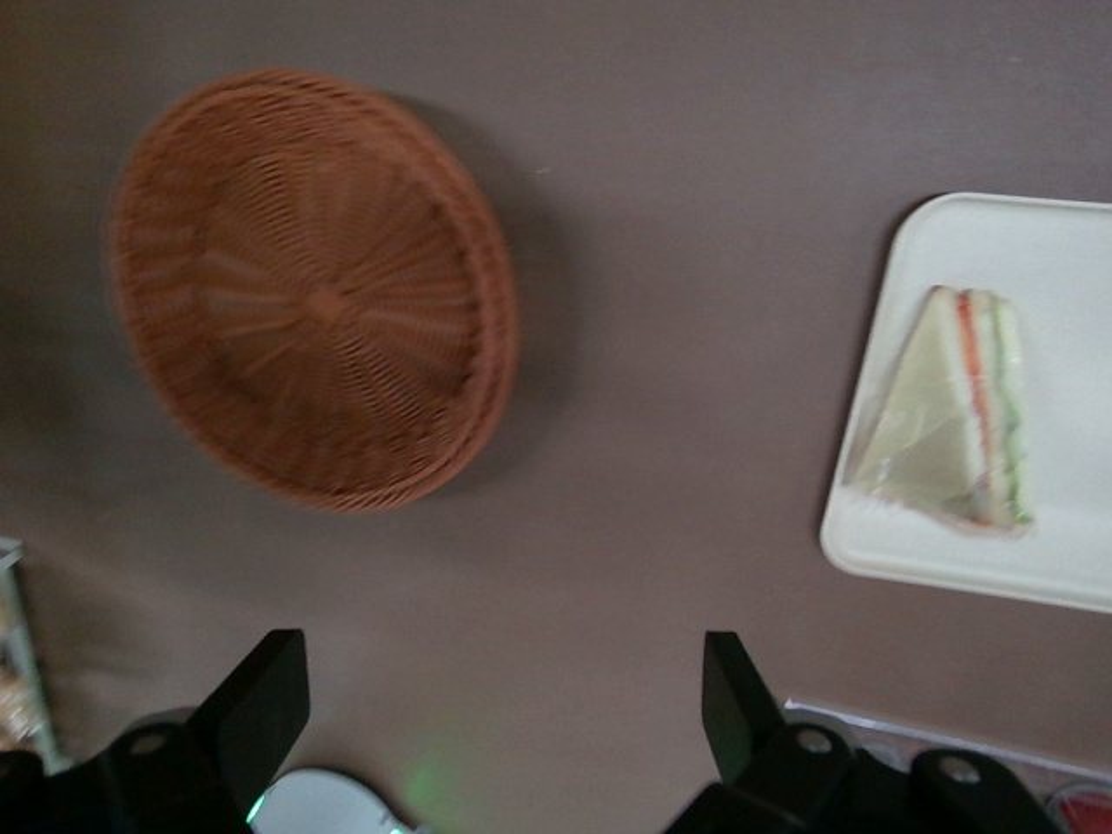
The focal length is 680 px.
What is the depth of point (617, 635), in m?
0.560
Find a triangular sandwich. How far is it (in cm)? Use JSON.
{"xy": [963, 409], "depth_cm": 43.7}
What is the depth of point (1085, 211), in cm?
38.7
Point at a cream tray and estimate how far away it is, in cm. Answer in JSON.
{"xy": [1062, 277], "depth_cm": 40.1}
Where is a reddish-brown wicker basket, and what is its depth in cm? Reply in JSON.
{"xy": [313, 287], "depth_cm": 48.1}
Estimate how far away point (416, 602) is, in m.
0.587
